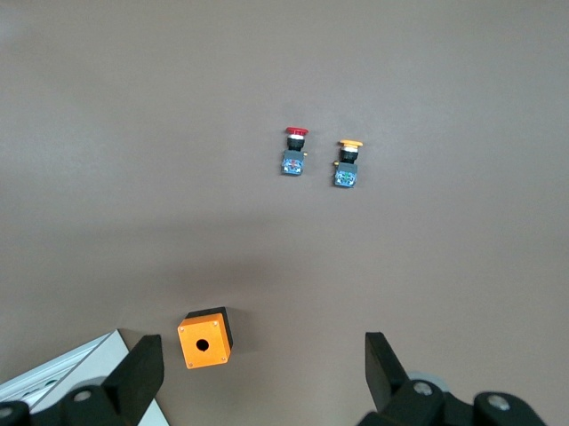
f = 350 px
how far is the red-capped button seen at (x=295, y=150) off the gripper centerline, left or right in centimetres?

3.0 centimetres to the right, approximately.

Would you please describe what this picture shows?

Two small push-button switches, one with a red cap and one with a yellow cap, lie on a plain grey surface above an orange and black box with a round hole, with a white object in the lower left corner and black gripper fingers at the bottom.

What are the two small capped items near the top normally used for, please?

Pressing to switch electrical circuits

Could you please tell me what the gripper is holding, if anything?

The gripper isn't holding anything.

